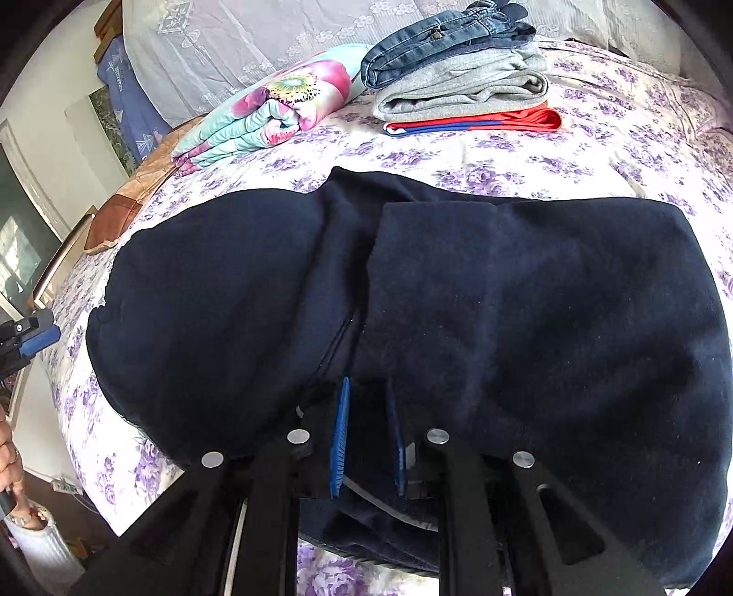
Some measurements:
Which lies at the greater depth: the surface at (x=269, y=467) or the surface at (x=470, y=272)? The surface at (x=470, y=272).
The surface at (x=561, y=266) further away than the surface at (x=327, y=134)? No.
Tell me the distance from the camera to the surface at (x=485, y=127). Roughly 262 millimetres.
Which is closer: the surface at (x=598, y=278), the surface at (x=532, y=148)? The surface at (x=598, y=278).
How far is the surface at (x=532, y=148) located from the surface at (x=485, y=127)? Roughly 77 millimetres.
How far are the surface at (x=598, y=278) and the surface at (x=269, y=467) from each other? Roughly 143 millimetres.
